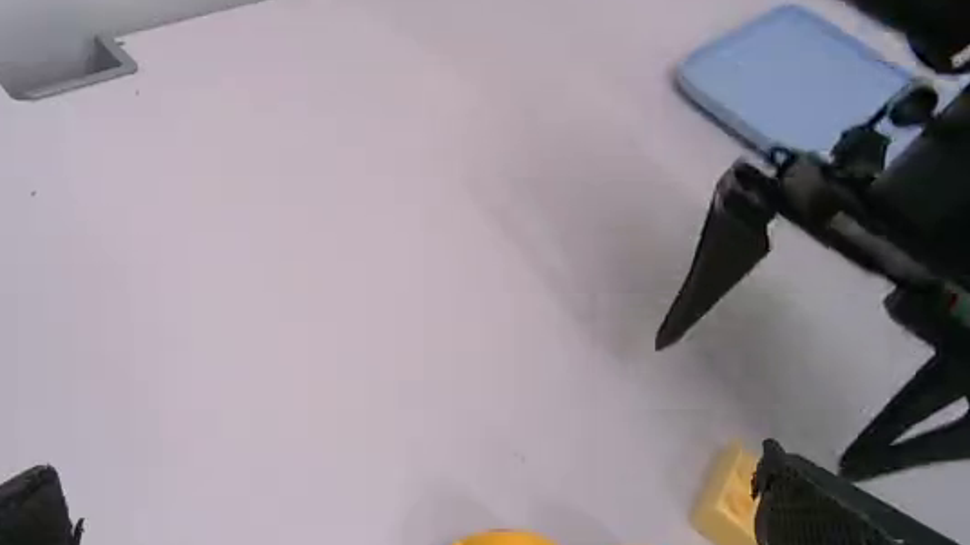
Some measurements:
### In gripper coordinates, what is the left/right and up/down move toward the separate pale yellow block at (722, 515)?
125mm right; 150mm down

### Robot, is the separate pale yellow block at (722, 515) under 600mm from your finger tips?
yes

